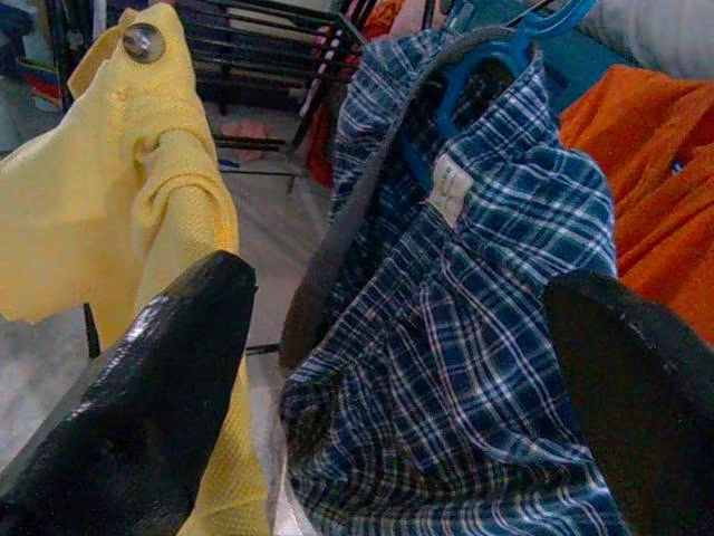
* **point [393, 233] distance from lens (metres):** 0.338
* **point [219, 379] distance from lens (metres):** 0.082
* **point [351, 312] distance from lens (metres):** 0.339
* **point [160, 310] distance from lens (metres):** 0.073
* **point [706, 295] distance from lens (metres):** 0.326
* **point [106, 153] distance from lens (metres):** 0.204
